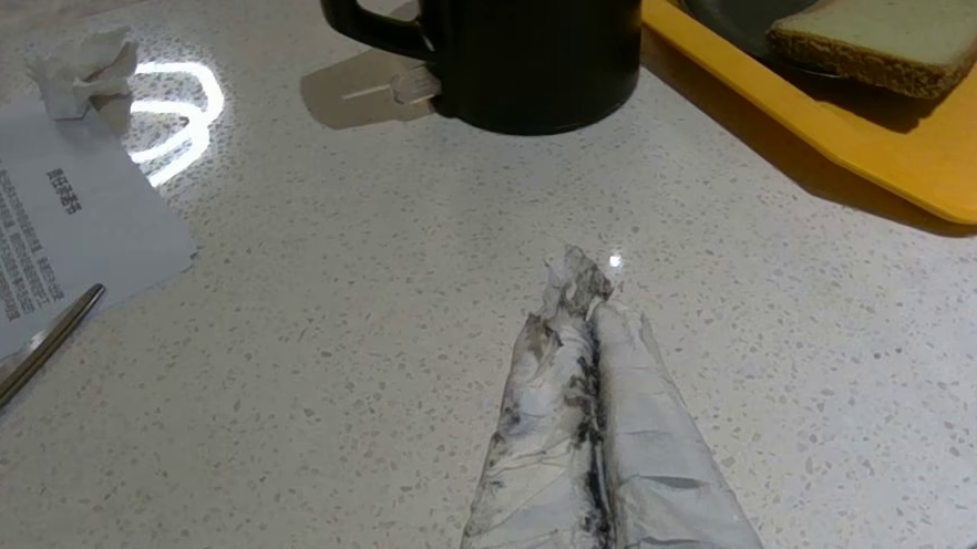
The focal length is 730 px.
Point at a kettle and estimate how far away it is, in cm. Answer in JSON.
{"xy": [527, 33], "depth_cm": 40.1}
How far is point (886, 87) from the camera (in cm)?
42.3
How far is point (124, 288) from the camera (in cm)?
40.2
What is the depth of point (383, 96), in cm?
49.0
